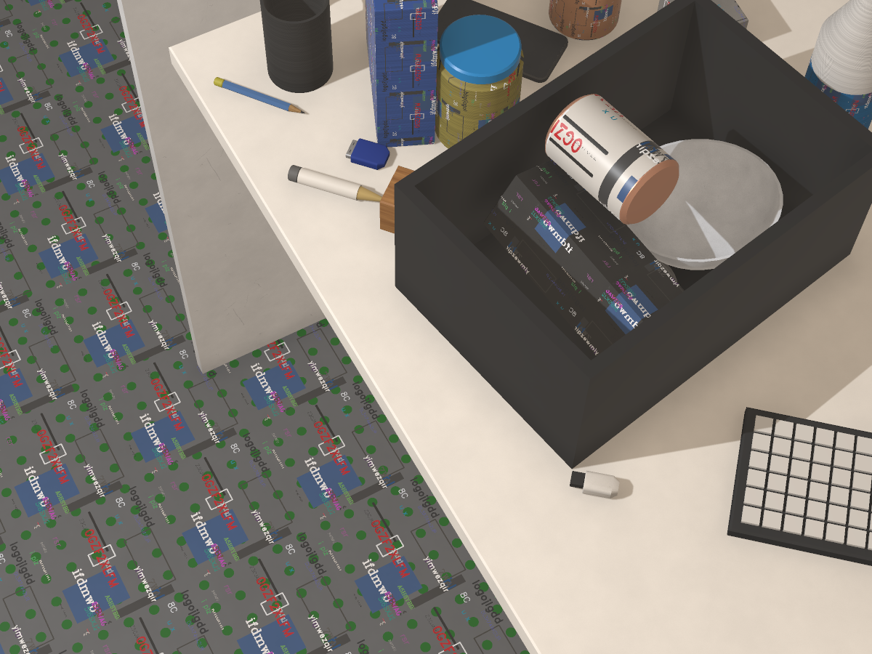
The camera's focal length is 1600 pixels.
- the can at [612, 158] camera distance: 1.44 metres
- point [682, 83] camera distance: 1.66 metres
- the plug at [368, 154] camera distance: 1.65 metres
